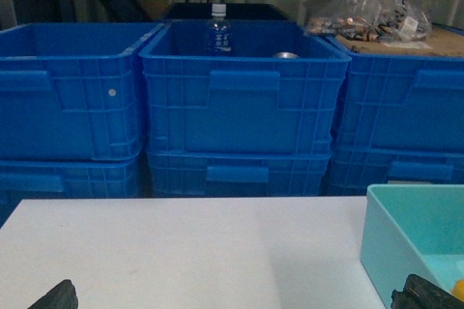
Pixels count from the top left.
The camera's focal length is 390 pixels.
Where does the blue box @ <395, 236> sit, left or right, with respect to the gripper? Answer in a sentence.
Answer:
Aligning the TCP with the blue box @ <395, 236> requires a shift to the right.
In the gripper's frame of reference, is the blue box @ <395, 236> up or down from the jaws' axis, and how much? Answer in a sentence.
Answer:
The up/down move of the end effector in its own frame that lines it up with the blue box @ <395, 236> is 6.4 inches down.
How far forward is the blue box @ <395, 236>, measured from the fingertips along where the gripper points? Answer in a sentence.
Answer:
Ignoring sideways offset, the blue box @ <395, 236> is ahead of the fingertips along the tool axis by 9.4 inches.
